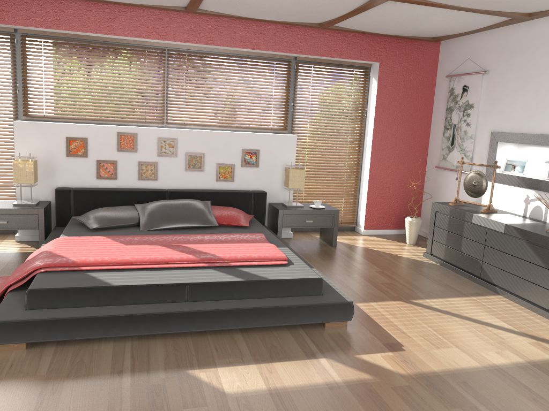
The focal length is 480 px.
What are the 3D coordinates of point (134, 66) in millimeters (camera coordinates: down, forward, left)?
(-1505, 5123, 1505)

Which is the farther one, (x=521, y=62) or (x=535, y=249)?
(x=521, y=62)

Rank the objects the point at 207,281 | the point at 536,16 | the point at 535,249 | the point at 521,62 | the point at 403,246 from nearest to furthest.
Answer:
the point at 207,281, the point at 535,249, the point at 536,16, the point at 521,62, the point at 403,246

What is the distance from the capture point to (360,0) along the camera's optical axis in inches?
156

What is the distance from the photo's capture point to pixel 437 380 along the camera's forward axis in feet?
8.56

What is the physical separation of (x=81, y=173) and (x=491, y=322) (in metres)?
3.99

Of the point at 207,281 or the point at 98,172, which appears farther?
the point at 98,172

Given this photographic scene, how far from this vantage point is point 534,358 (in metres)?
2.93

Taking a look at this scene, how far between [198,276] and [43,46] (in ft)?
10.6

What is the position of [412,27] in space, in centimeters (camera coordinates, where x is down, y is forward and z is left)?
(-173, 459, -133)

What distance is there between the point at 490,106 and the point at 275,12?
245 centimetres

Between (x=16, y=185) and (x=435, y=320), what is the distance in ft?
13.3

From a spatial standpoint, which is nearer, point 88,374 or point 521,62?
point 88,374

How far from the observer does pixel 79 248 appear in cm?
343

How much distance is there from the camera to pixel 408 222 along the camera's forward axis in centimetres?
555

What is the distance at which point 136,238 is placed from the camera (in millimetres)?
3853

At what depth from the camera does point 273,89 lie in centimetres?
558

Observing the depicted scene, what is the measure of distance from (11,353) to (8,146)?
3.01 meters

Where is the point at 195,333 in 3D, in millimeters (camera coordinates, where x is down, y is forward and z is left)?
(808, 3003, 500)

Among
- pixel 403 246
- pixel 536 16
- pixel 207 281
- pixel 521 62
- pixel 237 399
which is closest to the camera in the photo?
pixel 237 399

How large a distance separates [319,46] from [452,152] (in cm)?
197

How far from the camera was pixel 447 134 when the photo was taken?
222 inches

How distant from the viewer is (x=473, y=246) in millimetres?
4392
